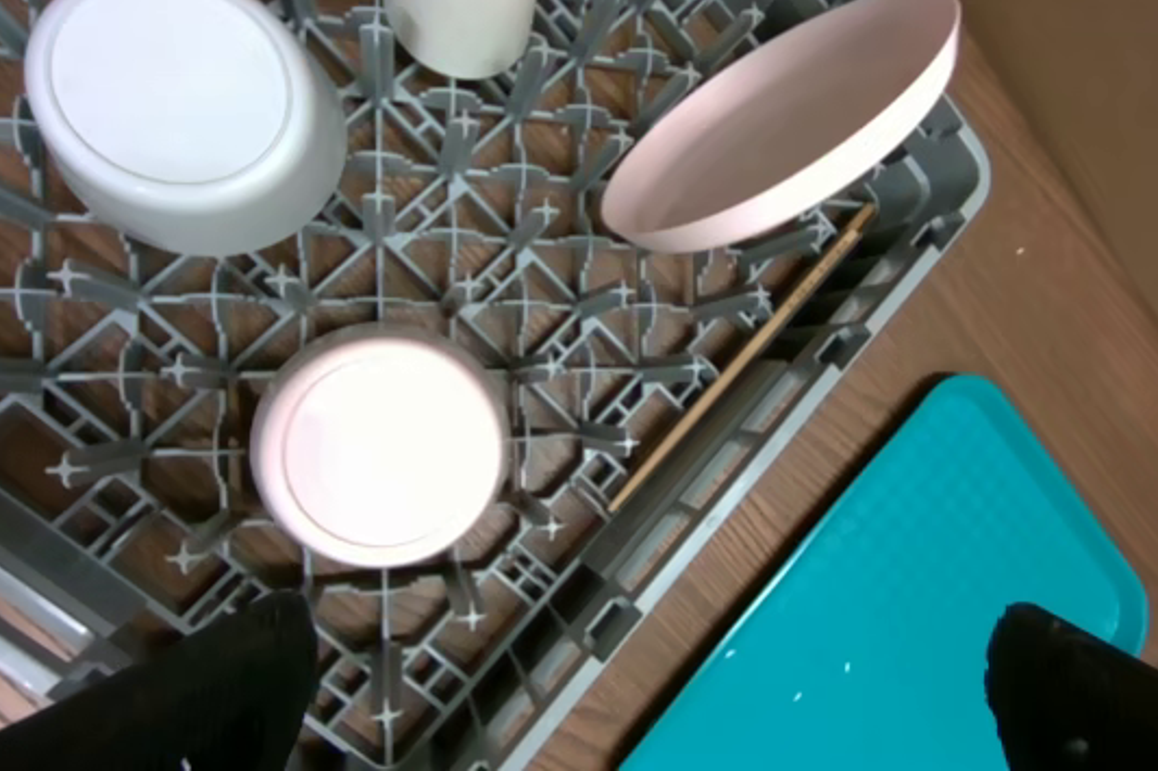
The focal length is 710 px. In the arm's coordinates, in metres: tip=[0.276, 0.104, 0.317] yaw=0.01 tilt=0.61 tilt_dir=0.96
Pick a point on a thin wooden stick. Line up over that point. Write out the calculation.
Thin wooden stick: pixel (831, 259)
Going straight down, the gripper lands at: (456, 470)
Offset right in the picture ~ 0.238 m
Offset up in the picture ~ 0.124 m
Picture right, in the arm's axes = (cos(yaw), sin(yaw)) = (cos(0.01), sin(0.01)) = (1.000, 0.010)
Picture up, in the arm's axes = (-sin(yaw), cos(yaw)) = (-0.010, 1.000)
Move = offset right * picture right + offset up * picture up = 0.238 * (1.000, 0.010) + 0.124 * (-0.010, 1.000) = (0.237, 0.126) m
Target = tip + move = (0.276, 0.104) + (0.237, 0.126) = (0.513, 0.230) m
Length of the move = sqrt(0.237**2 + 0.126**2) = 0.268 m
Lined up already (within 0.02 m)? 0.268 >= 0.02, so no
